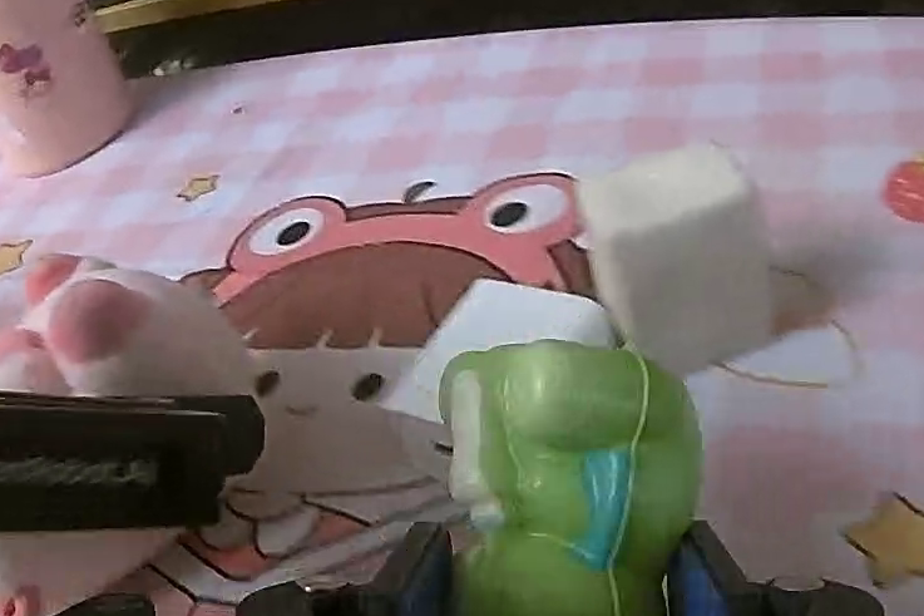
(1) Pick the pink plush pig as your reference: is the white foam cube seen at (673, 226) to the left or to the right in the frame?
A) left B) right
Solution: B
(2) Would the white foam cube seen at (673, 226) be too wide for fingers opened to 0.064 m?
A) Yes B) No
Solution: B
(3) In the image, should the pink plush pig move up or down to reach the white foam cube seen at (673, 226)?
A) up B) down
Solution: A
